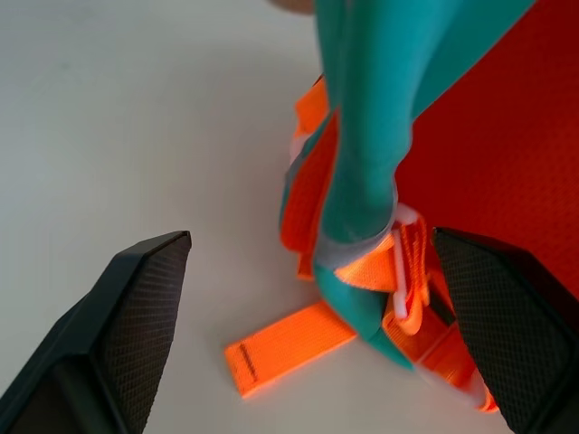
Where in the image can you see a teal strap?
(367, 180)

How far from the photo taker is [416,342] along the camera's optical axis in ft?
0.50

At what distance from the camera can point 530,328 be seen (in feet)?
0.21

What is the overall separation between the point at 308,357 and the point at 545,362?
126 millimetres

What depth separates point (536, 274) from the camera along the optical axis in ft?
0.22

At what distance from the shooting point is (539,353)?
0.06 meters

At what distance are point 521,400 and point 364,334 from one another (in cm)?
10.0

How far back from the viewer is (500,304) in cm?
7.2

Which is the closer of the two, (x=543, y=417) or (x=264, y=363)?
(x=543, y=417)

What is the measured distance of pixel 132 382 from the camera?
65 mm

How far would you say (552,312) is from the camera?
60 millimetres

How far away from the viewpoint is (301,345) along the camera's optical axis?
0.581 ft

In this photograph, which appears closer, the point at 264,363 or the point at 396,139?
the point at 396,139

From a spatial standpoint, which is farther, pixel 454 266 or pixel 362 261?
pixel 362 261

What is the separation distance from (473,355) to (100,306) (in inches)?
3.19

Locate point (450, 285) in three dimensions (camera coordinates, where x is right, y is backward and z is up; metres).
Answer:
(0.044, -0.095, -0.018)

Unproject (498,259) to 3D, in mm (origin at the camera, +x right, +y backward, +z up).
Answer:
(44, -73, -9)
